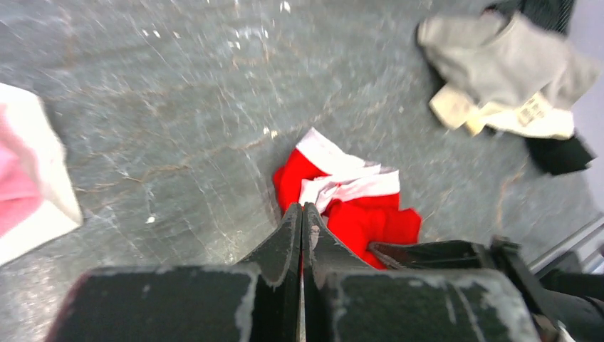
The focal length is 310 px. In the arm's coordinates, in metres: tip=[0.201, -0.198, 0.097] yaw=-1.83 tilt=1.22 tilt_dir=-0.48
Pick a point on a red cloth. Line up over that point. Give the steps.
Red cloth: pixel (353, 184)
Going straight down, the gripper lands at: (241, 227)
Error right in the image ≈ 0.083 m
Error up in the image ≈ 0.035 m
Image right, in the arm's axes = (cos(yaw), sin(yaw)) = (cos(-1.83), sin(-1.83)) = (-0.256, -0.967)
Image up, in the arm's axes = (-sin(yaw), cos(yaw)) = (0.967, -0.256)
Move = error right × image right + error up × image up = 0.083 × (-0.256, -0.967) + 0.035 × (0.967, -0.256) = (0.013, -0.089) m
New position = tip + move = (0.201, -0.198) + (0.013, -0.089) = (0.214, -0.287) m
Length of the move = √(0.013² + (-0.089)²) = 0.090 m
Already lined up (within 0.02 m)? 0.090 ≥ 0.02, so no
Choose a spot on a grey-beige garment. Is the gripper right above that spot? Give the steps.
Grey-beige garment: pixel (504, 60)
Going straight down, the gripper lands at: (241, 227)
Error right in the image ≈ 0.291 m
Error up in the image ≈ 0.203 m
Image right, in the arm's axes = (cos(yaw), sin(yaw)) = (cos(-1.83), sin(-1.83)) = (-0.256, -0.967)
Image up, in the arm's axes = (-sin(yaw), cos(yaw)) = (0.967, -0.256)
Move = error right × image right + error up × image up = 0.291 × (-0.256, -0.967) + 0.203 × (0.967, -0.256) = (0.122, -0.333) m
New position = tip + move = (0.201, -0.198) + (0.122, -0.333) = (0.323, -0.531) m
Length of the move = √(0.122² + (-0.333)²) = 0.355 m
Lined up (within 0.02 m)? 0.355 ≥ 0.02, so no
